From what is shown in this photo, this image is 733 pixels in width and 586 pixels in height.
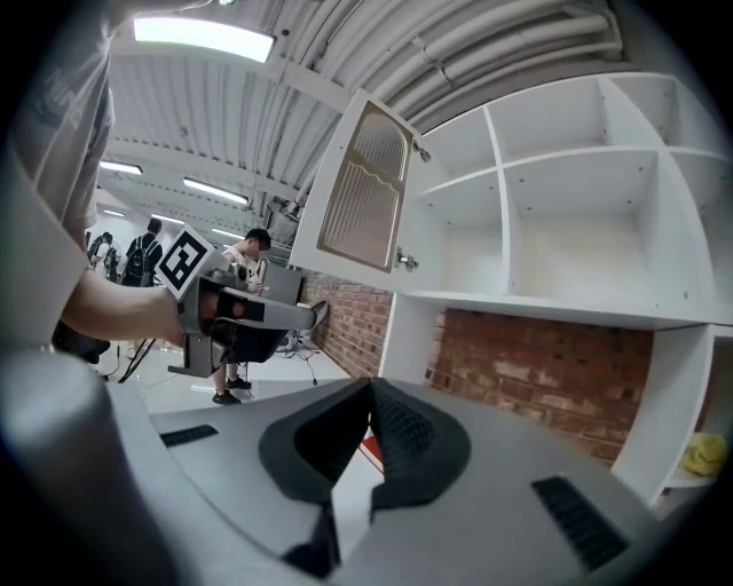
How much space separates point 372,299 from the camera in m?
1.08

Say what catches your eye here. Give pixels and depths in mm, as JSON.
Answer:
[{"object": "door", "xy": [367, 189], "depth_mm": 412}]

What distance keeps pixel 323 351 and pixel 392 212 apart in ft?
4.49

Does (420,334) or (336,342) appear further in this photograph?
(336,342)

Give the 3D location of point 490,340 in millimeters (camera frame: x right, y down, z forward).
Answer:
(416, 162, 512)

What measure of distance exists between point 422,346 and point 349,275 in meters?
0.38

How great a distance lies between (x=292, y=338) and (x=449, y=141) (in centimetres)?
151.1

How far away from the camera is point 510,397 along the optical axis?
1.346ft

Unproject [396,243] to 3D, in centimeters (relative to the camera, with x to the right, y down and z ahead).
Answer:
(7.8, -14.3, 47.6)

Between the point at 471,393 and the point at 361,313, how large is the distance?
798 mm

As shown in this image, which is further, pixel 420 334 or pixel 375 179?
pixel 420 334

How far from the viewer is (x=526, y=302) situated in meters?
0.24

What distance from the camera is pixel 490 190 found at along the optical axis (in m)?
0.37

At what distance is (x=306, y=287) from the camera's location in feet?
7.34

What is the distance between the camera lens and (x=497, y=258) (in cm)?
48.0

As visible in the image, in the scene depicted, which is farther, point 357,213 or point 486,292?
point 486,292

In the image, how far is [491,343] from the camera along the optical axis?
1.661ft

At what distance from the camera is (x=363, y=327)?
3.628 ft
